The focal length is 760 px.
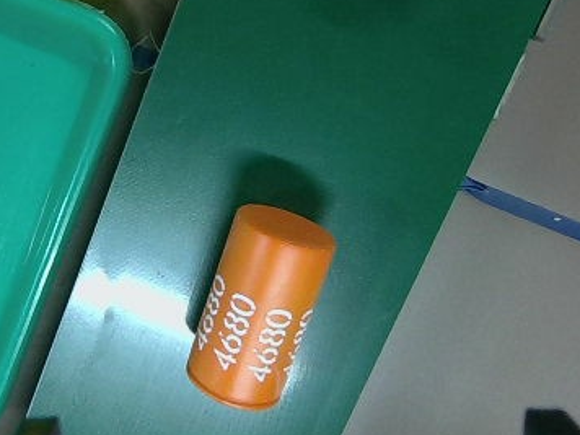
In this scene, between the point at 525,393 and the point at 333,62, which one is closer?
the point at 333,62

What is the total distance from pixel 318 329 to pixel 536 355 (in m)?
0.16

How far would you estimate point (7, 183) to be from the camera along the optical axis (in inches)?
15.88

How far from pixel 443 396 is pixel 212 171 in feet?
0.71

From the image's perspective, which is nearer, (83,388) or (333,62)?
(333,62)

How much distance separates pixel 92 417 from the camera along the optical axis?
1.233 ft

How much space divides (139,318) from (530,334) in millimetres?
232

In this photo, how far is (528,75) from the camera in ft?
1.35

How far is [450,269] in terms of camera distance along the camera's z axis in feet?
1.45

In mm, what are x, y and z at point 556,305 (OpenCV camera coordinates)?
(152, 50, 454)

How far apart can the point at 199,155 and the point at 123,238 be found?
0.05 m

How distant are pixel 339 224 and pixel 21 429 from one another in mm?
229

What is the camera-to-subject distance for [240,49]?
0.33 metres

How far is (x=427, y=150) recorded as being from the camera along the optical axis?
0.34 meters

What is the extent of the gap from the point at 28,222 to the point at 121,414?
0.386 ft

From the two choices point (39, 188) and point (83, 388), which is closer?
point (83, 388)

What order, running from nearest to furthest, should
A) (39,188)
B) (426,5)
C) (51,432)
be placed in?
(51,432), (426,5), (39,188)

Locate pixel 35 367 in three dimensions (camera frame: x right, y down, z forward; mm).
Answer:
(-147, 86, 435)

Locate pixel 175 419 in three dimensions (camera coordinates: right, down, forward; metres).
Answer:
(-0.057, 0.099, 0.379)

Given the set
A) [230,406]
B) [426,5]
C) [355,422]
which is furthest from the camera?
[355,422]

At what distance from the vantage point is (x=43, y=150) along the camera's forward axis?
400 mm

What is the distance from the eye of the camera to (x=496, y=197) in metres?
0.43

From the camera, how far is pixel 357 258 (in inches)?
14.16
